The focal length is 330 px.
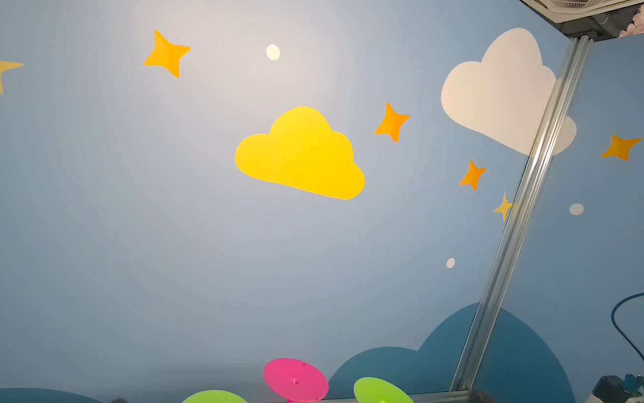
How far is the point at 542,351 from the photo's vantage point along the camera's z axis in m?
0.77

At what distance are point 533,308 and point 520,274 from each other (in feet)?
0.25

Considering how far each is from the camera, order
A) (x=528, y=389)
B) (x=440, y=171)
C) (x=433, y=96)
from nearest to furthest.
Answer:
(x=433, y=96)
(x=440, y=171)
(x=528, y=389)

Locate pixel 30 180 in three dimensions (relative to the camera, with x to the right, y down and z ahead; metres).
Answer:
(-0.396, -0.026, 0.419)

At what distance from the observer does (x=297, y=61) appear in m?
0.54

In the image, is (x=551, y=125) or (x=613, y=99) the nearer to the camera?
(x=613, y=99)

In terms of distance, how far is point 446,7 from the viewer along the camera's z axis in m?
0.65

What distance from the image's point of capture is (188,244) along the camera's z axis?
0.52 meters

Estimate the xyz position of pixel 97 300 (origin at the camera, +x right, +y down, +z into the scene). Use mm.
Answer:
(-351, 144, 481)

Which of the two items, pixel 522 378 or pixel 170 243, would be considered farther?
pixel 522 378

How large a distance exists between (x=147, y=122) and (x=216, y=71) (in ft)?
0.40

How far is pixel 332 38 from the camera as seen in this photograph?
22.08 inches

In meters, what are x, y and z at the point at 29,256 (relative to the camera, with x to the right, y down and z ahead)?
(-0.416, 0.073, 0.433)

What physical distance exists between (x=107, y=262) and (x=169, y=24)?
336 millimetres

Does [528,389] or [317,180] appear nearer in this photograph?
[317,180]

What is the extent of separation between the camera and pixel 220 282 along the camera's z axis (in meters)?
0.56

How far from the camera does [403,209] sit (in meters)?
0.70

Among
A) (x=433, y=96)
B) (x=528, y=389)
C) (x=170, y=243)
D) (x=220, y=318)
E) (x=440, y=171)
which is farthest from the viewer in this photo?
(x=528, y=389)

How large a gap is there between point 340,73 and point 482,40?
0.32 meters

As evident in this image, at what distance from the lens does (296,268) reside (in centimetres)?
62.1

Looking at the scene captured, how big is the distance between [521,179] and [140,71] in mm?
839

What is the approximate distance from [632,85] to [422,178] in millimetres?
449

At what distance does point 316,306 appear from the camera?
0.66 metres
